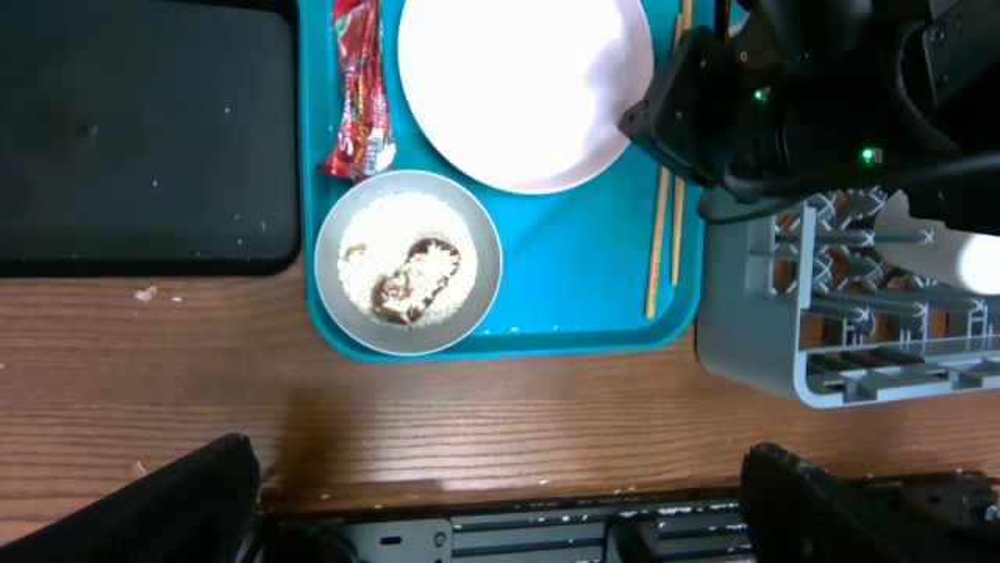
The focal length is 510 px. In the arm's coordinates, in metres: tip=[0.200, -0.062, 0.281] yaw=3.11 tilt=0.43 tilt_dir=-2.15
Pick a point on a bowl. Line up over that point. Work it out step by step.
Bowl: pixel (397, 341)
Going straight down, the gripper lands at: (412, 298)
Error right in the image ~ -0.010 m
Error up in the image ~ -0.028 m
Image right, in the arm's axes = (cos(yaw), sin(yaw)) = (cos(3.11), sin(3.11)) = (-1.000, 0.032)
Image up, in the arm's axes = (-sin(yaw), cos(yaw)) = (-0.032, -1.000)
Move = error right * image right + error up * image up = -0.010 * (-1.000, 0.032) + (-0.028) * (-0.032, -1.000) = (0.011, 0.028) m
New position = tip + move = (0.200, -0.062) + (0.011, 0.028) = (0.211, -0.034) m
Distance to move = sqrt(0.011**2 + 0.028**2) = 0.030 m
Lined up to begin with (within 0.02 m)? 0.030 >= 0.02, so no
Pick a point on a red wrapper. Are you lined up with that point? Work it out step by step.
Red wrapper: pixel (363, 154)
Going straight down, the gripper lands at: (412, 298)
Error right in the image ~ -0.031 m
Error up in the image ~ 0.093 m
Image right, in the arm's axes = (cos(yaw), sin(yaw)) = (cos(3.11), sin(3.11)) = (-1.000, 0.032)
Image up, in the arm's axes = (-sin(yaw), cos(yaw)) = (-0.032, -1.000)
Move = error right * image right + error up * image up = -0.031 * (-1.000, 0.032) + 0.093 * (-0.032, -1.000) = (0.028, -0.094) m
New position = tip + move = (0.200, -0.062) + (0.028, -0.094) = (0.228, -0.156) m
Distance to move = sqrt(0.028**2 + (-0.094)**2) = 0.098 m
Lined up (within 0.02 m)? 0.098 >= 0.02, so no
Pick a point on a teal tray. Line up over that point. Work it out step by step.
Teal tray: pixel (578, 232)
Going straight down, the gripper lands at: (412, 298)
Error right in the image ~ 0.131 m
Error up in the image ~ 0.047 m
Image right, in the arm's axes = (cos(yaw), sin(yaw)) = (cos(3.11), sin(3.11)) = (-1.000, 0.032)
Image up, in the arm's axes = (-sin(yaw), cos(yaw)) = (-0.032, -1.000)
Move = error right * image right + error up * image up = 0.131 * (-1.000, 0.032) + 0.047 * (-0.032, -1.000) = (-0.133, -0.043) m
New position = tip + move = (0.200, -0.062) + (-0.133, -0.043) = (0.067, -0.105) m
Distance to move = sqrt((-0.133)**2 + (-0.043)**2) = 0.140 m
Lined up to begin with (within 0.02 m)? 0.140 >= 0.02, so no
